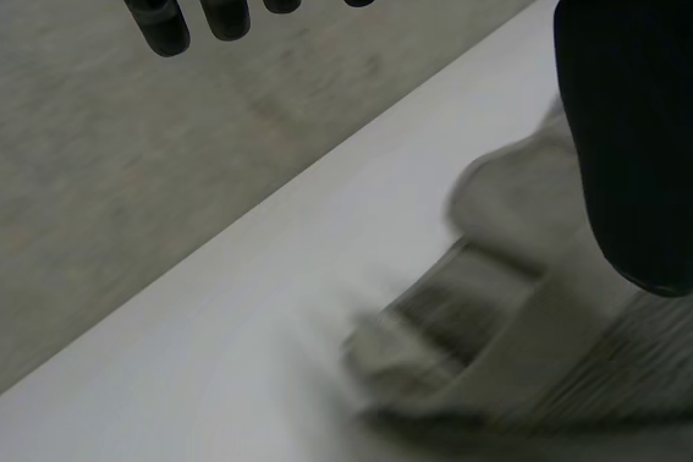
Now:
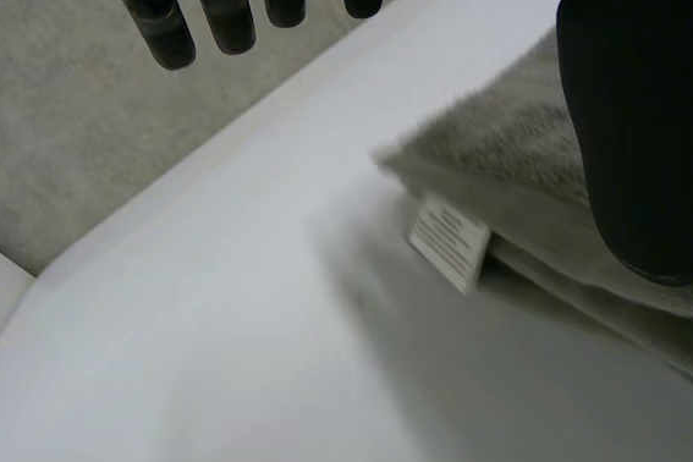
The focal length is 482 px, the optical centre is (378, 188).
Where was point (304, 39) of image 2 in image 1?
[244, 188]
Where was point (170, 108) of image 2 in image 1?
[95, 261]
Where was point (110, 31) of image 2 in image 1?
[37, 183]
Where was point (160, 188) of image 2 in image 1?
[77, 354]
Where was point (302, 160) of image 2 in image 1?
[258, 316]
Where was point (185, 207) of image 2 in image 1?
[113, 376]
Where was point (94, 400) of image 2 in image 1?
out of view
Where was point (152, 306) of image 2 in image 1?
out of view
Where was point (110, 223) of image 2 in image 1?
[5, 402]
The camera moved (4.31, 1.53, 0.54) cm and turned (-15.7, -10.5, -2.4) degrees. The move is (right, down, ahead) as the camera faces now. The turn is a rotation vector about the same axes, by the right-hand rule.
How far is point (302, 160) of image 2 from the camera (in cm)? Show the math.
Match in image 1: (258, 316)
Lens distortion: small
Corrected for the turn = (258, 316) rotated by (15.7, 10.5, 2.4) degrees = (349, 176)
Parallax in x = 349 - 302 = 47 px
Pixels from centre = 349 - 378 = -29 px
Depth = (focal length * move right - pixels from centre * move ahead) / parallax = (482 * 4.31 - (-29) * 0.54) / 47 = (2077.42 - (-15.66)) / 47 = 2093.08 / 47 = 44.5 cm
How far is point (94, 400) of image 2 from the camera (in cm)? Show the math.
Match in image 1: out of view, so can't triangulate
Estimated depth: about 33.1 cm
